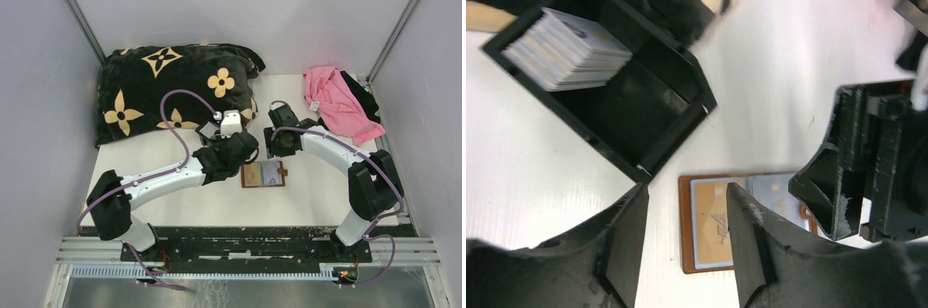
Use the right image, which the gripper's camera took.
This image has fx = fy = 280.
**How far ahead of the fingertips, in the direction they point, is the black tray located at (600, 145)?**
7.3 cm

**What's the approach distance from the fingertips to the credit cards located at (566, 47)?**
14.5 cm

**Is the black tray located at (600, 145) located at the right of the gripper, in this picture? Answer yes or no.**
No

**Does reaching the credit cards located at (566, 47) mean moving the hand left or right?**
Left

